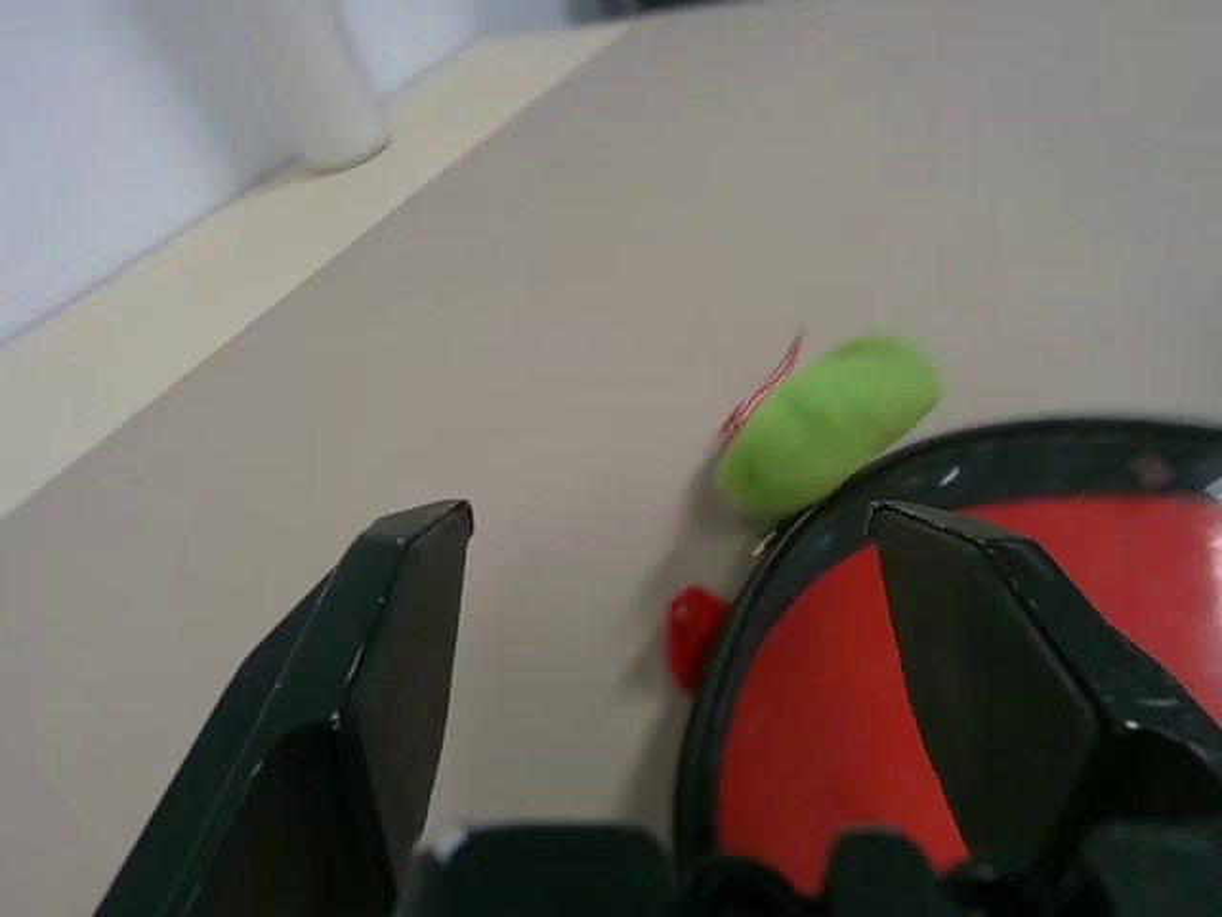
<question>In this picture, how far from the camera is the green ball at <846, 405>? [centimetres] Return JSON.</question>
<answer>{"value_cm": 18.1}</answer>
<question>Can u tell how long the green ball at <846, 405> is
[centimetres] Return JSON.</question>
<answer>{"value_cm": 6.4}</answer>
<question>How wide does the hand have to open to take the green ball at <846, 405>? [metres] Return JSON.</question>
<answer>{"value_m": 0.028}</answer>
